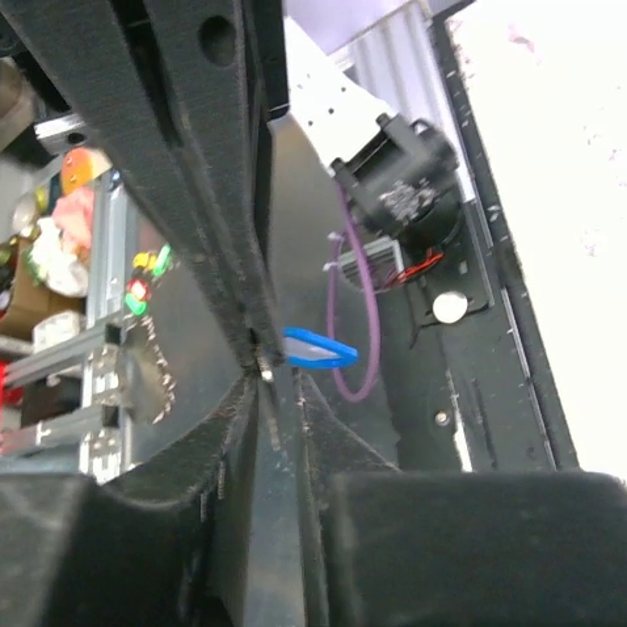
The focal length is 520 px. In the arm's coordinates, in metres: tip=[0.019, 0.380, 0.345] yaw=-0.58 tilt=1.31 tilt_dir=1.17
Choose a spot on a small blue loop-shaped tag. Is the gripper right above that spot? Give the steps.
Small blue loop-shaped tag: pixel (302, 348)
Where the gripper would land: (515, 471)
Gap right in the picture ≈ -0.002 m
Gap up in the picture ≈ 0.018 m
Picture right, in the arm's axes = (cos(yaw), sin(yaw)) = (cos(-0.58), sin(-0.58)) = (0.836, -0.548)
Picture up, in the arm's axes = (-sin(yaw), cos(yaw)) = (0.548, 0.836)
Move = gap right × picture right + gap up × picture up = -0.002 × (0.836, -0.548) + 0.018 × (0.548, 0.836) = (0.008, 0.016) m
Target = tip + move = (0.019, 0.380) + (0.008, 0.016) = (0.027, 0.396) m
Length of the move = √(0.008² + 0.016²) = 0.018 m
Lined up (within 0.02 m)? 0.018 < 0.02, so yes
